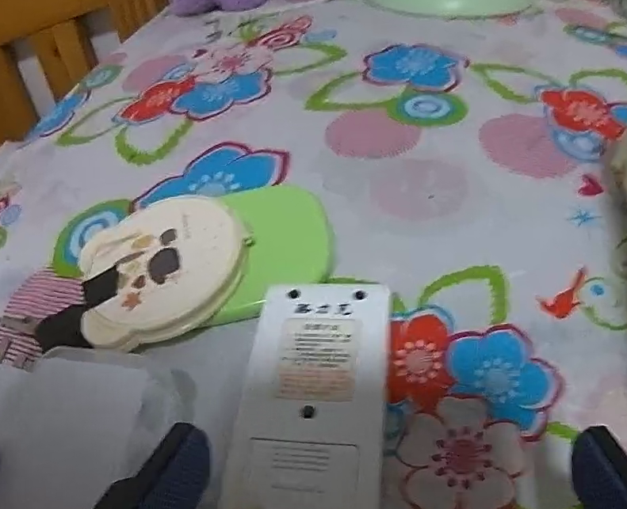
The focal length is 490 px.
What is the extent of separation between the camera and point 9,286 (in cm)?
22.9

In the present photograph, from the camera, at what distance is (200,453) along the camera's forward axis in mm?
110

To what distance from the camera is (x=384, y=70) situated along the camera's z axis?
32.6 centimetres

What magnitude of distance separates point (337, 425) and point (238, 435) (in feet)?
0.096

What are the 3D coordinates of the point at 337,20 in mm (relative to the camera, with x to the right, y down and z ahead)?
(15, -217, 418)

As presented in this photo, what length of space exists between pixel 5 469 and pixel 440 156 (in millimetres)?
237

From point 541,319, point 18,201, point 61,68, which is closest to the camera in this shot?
point 541,319

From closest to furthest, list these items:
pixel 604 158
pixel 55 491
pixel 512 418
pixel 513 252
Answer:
pixel 55 491
pixel 512 418
pixel 513 252
pixel 604 158

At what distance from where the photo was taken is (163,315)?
0.576ft

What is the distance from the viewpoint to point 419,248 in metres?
0.200

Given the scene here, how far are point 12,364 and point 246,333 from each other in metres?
0.117

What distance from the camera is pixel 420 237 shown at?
20.5 cm

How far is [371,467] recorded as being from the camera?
12.1 cm

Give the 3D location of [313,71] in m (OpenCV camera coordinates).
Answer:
(-0.003, -0.132, 0.337)

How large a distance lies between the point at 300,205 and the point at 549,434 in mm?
142

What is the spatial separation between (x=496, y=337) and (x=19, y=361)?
20.5cm

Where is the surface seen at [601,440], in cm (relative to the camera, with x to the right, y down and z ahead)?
(6.5, 4.2, 9.2)

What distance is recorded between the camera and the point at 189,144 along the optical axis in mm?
290

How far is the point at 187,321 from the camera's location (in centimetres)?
17.7

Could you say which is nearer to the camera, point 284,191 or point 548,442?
point 548,442

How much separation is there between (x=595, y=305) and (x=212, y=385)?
0.149 metres

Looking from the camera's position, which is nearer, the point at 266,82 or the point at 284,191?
the point at 284,191

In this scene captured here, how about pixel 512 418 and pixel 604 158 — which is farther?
pixel 604 158
